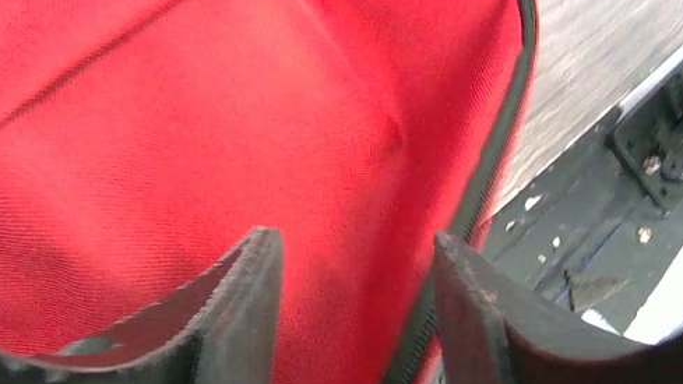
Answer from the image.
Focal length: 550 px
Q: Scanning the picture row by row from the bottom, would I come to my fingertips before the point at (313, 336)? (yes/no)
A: No.
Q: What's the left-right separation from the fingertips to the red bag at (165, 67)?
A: My estimate is 73mm left.
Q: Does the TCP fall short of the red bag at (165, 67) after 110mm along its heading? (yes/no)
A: No
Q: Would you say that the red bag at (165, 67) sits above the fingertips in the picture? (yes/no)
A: Yes.
